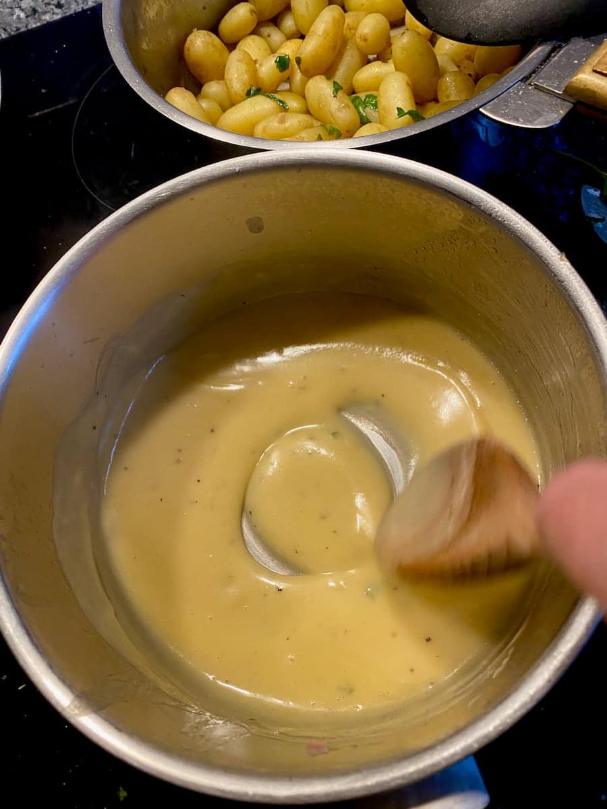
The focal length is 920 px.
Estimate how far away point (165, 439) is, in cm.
38.8
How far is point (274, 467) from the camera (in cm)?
38.3
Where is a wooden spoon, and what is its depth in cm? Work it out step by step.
Pixel: (461, 515)
Endpoints: (377, 554), (533, 481)
Apparent size = √((533 - 377)² + (554 - 481)²) = 172 px
Real size ≈ 6.0 cm
Depth = focal length × real size / apparent size = 920 × 6.0 / 172 = 32.1 cm
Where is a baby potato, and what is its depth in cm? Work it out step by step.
Pixel: (417, 64)
Endpoints: (404, 32), (431, 100)
Apparent size = √((431 - 404)² + (100 - 32)²) = 73 px
Real size ≈ 3.4 cm
Depth = focal length × real size / apparent size = 920 × 3.4 / 73 = 42.8 cm
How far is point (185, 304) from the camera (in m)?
0.391
